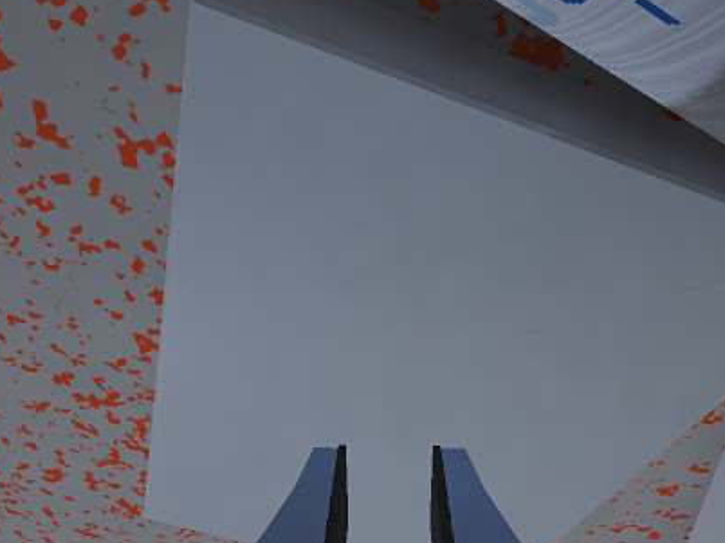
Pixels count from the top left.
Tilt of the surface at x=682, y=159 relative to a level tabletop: 90 deg
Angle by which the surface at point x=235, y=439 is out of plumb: 90 deg
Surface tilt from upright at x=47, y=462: 90 deg
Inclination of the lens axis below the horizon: 52 deg
